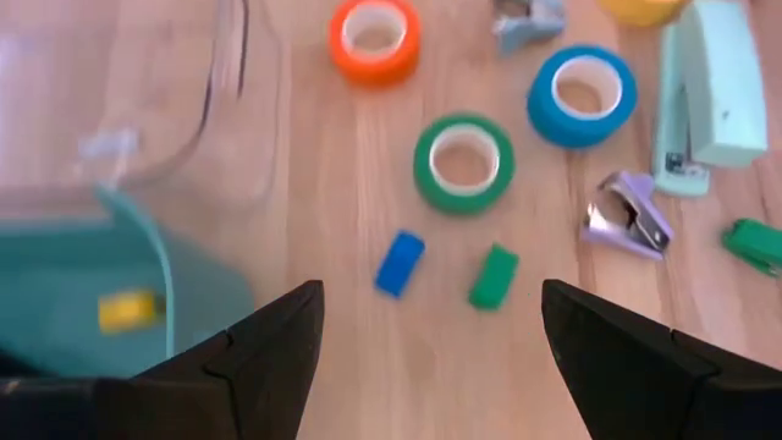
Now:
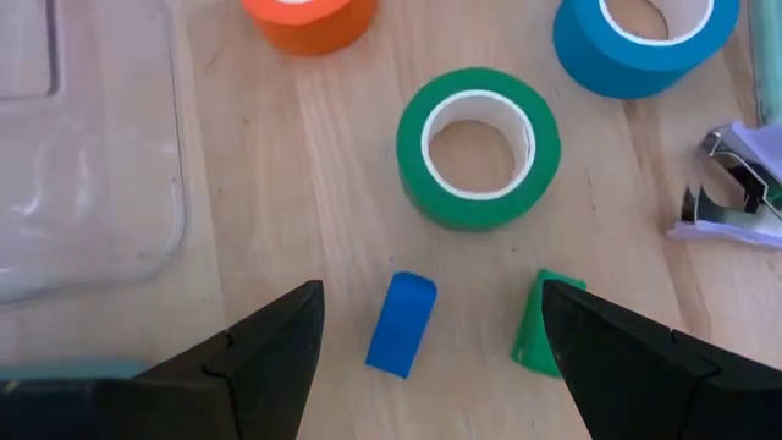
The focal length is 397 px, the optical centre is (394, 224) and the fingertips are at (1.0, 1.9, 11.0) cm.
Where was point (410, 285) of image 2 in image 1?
[408, 241]
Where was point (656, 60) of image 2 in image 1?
[581, 126]
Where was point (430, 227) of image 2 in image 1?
[426, 207]
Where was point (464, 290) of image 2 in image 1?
[442, 249]
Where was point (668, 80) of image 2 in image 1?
[593, 140]
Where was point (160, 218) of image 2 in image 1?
[254, 175]
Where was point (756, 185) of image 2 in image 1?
[633, 212]
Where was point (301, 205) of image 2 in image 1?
[346, 182]
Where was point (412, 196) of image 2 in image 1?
[418, 186]
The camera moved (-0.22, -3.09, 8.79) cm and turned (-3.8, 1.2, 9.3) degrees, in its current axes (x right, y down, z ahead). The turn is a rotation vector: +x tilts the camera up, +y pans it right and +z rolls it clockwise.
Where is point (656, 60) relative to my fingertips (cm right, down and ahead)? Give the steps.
In image 1: (581, 126)
Lens distortion: small
With the camera's turn undone = (581, 126) rotated by (3.8, -1.2, -9.3) degrees = (554, 70)
Disparity in x = 554 − 656 = -102 px
Pixels from centre = 554 − 394 = 160 px
Depth = (focal length × move right − pixels from centre × move ahead) / disparity = (397 × (-0.22) − 160 × 8.79) / (-102) = (-87.34 − 1406.4) / (-102) = -1493.74 / (-102) = 14.6 cm
Right of the camera ≈ 9.8 cm
Down from the camera ≈ -6.2 cm
Offset = (right, down, depth) − fingertips = (9.8, -6.2, 14.6) − (1.0, 1.9, 11.0) = (8.8, -8.1, 3.6) cm
Between the fingers? no
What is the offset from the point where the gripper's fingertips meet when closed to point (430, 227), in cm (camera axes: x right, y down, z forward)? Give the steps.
In image 1: (426, 207)
Lens distortion: small
With the camera's turn undone = (426, 207) rotated by (3.8, -1.2, -9.3) degrees = (413, 176)
Disparity in y = 176 − 227 = -51 px
Pixels from centre = 176 − 224 = -48 px
Depth = (focal length × move down − pixels from centre × move ahead) / disparity = (397 × (-3.09) − (-48) × 8.79) / (-51) = (-1226.73 − (-421.92)) / (-51) = -804.81 / (-51) = 15.8 cm
Right of the camera = (x − centre x) × depth / focal length = (430 − 394) × 15.8 / 397 = 1.4 cm
Down from the camera = (y − centre y) × depth / focal length = (227 − 224) × 15.8 / 397 = 0.1 cm
Offset = (right, down, depth) − fingertips = (1.4, 0.1, 15.8) − (1.0, 1.9, 11.0) = (0.4, -1.8, 4.8) cm
Between the fingers? no
